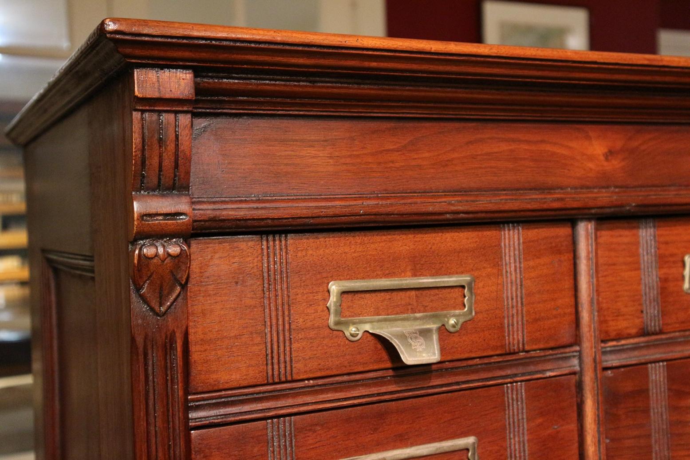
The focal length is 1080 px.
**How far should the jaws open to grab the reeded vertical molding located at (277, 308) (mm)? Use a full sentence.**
The physical width of the reeded vertical molding located at (277, 308) comes out to 14 millimeters.

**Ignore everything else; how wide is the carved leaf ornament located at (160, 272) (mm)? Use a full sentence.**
The true width of the carved leaf ornament located at (160, 272) is 29 millimeters.

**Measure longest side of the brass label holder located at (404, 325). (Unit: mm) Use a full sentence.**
The longest measurement of the brass label holder located at (404, 325) is around 81 millimeters.

